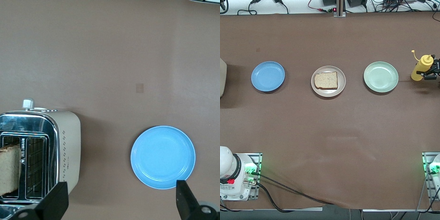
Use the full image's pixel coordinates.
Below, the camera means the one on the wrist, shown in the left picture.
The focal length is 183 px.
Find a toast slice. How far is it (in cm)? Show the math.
Pixel: (1, 170)
Endpoints: (1, 147), (1, 195)
Span in pixels = 195 − 147 = 48 px
Physical span ≈ 10.0 cm
Depth = focal length × physical span / span in pixels = 183 × 10.0 / 48 = 38.1 cm
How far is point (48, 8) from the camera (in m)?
0.556
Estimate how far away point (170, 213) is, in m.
0.592
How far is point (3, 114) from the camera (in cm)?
39.6
